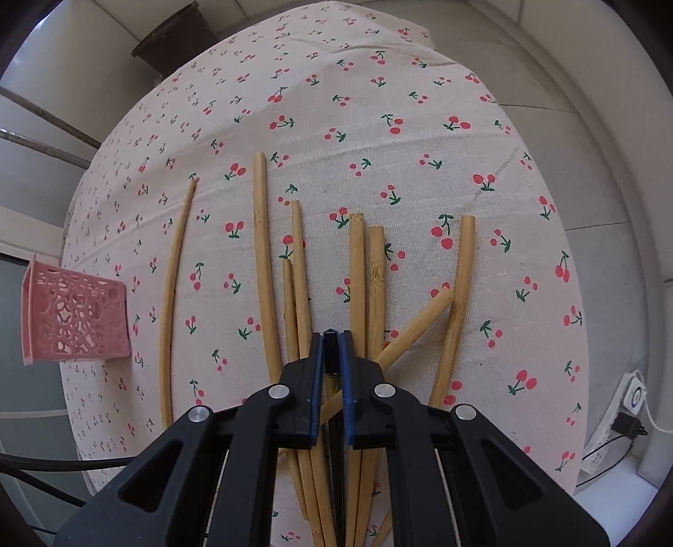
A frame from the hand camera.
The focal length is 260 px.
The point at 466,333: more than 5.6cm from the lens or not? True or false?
True
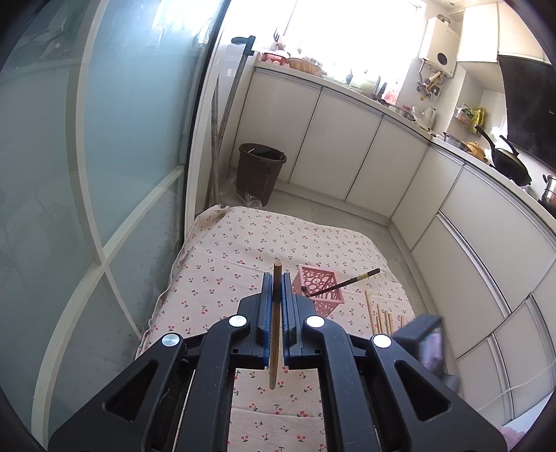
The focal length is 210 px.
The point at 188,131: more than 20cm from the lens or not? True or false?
True
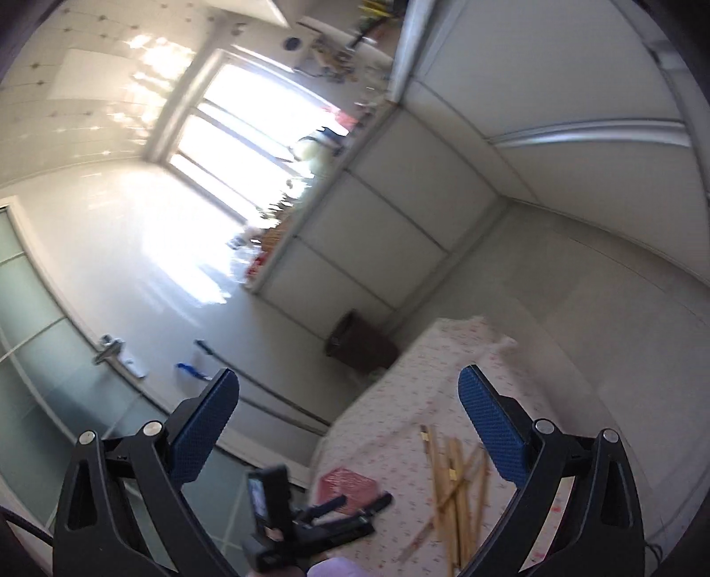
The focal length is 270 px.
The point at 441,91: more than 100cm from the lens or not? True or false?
False
